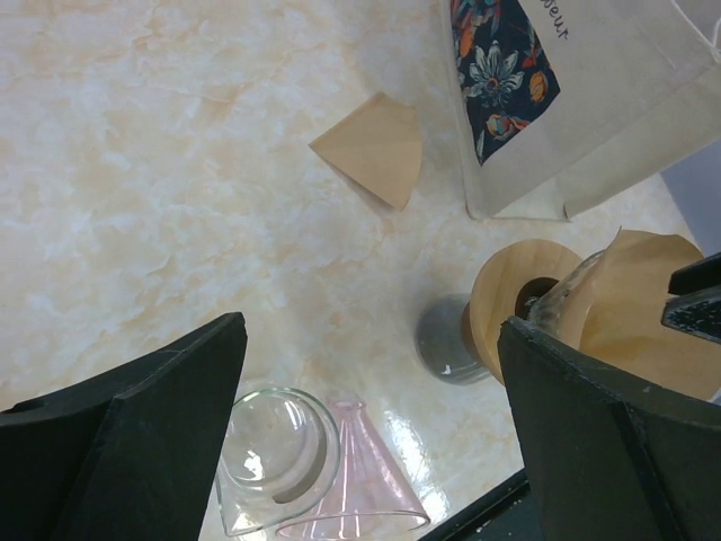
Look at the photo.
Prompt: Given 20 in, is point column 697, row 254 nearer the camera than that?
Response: Yes

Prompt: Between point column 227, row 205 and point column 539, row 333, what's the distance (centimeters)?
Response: 34.5 cm

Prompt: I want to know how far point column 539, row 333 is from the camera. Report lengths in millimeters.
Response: 125 mm.

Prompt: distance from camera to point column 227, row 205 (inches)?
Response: Maybe 16.1 in.

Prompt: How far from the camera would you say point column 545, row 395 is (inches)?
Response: About 4.3 in from the camera.

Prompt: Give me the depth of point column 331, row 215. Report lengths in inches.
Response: About 17.3 in.

